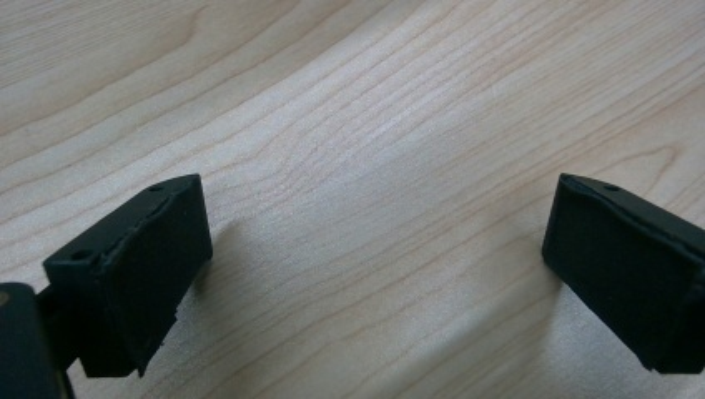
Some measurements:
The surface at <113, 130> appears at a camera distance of 11.3 cm.
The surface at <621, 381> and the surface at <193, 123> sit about 13.7 cm from each other.
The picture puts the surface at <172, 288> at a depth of 7.3 cm.
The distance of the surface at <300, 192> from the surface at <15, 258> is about 7.9 cm.
